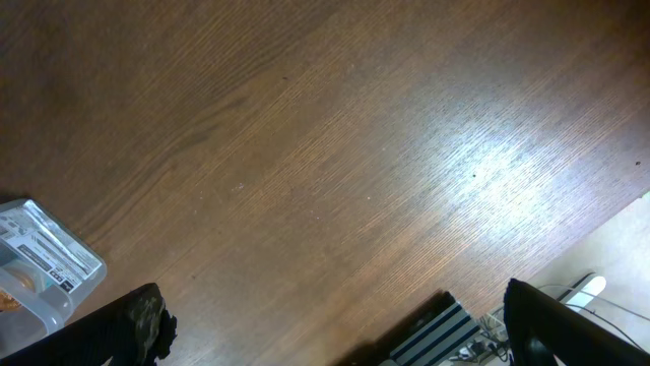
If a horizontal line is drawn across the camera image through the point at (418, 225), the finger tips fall below it.
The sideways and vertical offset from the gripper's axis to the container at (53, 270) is 239 mm left and 121 mm down.
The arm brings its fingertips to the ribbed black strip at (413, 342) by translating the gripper 109 mm right, 268 mm down and 208 mm forward.
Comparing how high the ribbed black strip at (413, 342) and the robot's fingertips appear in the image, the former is lower.
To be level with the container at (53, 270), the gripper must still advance 157 mm.
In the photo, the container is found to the left of the gripper.
